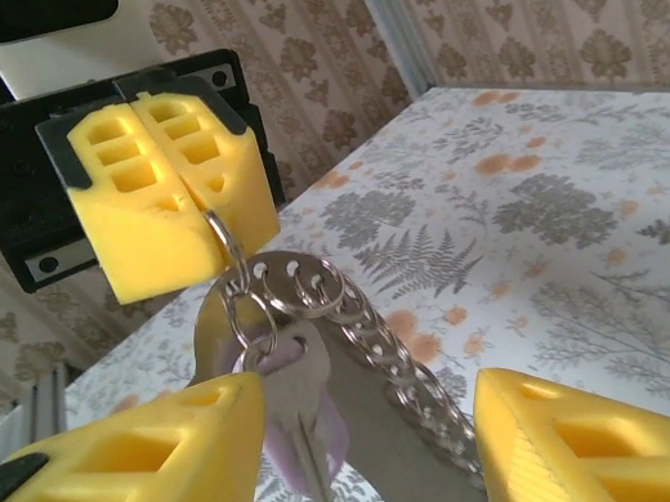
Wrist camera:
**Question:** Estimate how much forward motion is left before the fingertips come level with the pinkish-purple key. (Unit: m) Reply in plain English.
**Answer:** 0.017 m in the pointing direction.

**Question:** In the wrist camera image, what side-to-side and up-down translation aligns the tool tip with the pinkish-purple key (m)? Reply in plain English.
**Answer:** 0.015 m to the left and 0.030 m down in the gripper's frame.

